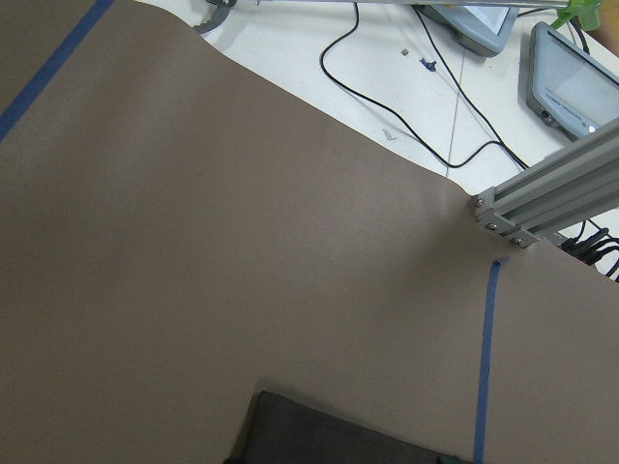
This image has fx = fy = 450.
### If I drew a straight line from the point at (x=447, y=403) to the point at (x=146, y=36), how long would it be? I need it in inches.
14.5

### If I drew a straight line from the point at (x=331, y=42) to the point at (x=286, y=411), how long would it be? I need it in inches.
19.1

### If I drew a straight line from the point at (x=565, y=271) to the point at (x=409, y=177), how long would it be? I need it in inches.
8.0

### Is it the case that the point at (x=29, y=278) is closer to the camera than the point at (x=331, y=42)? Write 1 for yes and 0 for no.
1

